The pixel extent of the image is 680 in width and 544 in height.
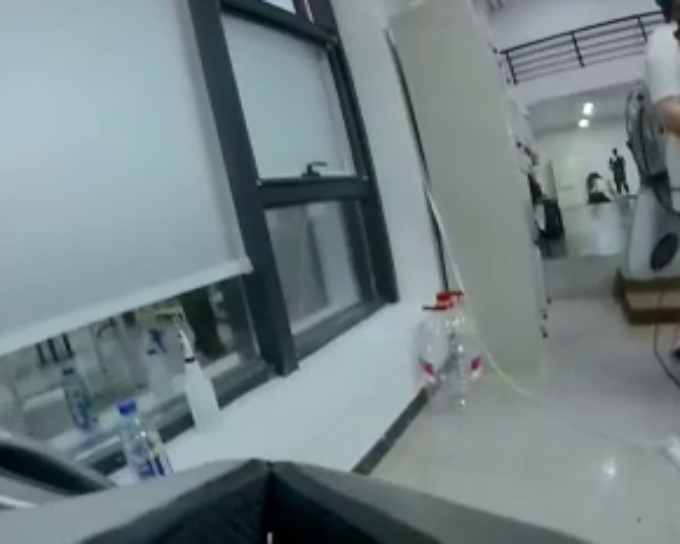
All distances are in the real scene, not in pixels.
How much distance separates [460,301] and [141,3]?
1693 millimetres

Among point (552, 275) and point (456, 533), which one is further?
point (552, 275)

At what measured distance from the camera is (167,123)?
3.430ft

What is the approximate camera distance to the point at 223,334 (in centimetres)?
120.5

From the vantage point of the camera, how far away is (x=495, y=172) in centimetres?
159.4

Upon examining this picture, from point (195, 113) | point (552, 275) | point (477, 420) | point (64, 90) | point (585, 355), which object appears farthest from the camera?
point (552, 275)

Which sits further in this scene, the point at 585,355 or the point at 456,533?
the point at 585,355

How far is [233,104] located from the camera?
117.1 cm

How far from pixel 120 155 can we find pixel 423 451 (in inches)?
57.72

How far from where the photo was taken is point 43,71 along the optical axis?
27.61 inches

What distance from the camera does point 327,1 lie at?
178.9 cm

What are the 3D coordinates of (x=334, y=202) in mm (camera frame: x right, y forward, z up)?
(-26, 1838, 360)

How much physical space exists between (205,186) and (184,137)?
0.188 metres

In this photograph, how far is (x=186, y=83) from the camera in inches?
43.80

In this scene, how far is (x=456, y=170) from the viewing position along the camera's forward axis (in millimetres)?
1683

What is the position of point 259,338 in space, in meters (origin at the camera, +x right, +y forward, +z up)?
(-0.297, 1.278, -0.250)

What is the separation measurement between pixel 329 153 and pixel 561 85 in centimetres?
793.0

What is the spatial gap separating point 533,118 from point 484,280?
24.202ft

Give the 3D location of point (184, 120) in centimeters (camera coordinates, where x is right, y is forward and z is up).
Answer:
(-52.4, 110.0, 53.6)

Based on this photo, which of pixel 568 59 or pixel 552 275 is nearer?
pixel 552 275

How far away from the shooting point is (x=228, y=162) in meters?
1.187

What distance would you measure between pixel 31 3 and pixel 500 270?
2.080 meters

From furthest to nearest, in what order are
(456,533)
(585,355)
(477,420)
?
1. (585,355)
2. (477,420)
3. (456,533)
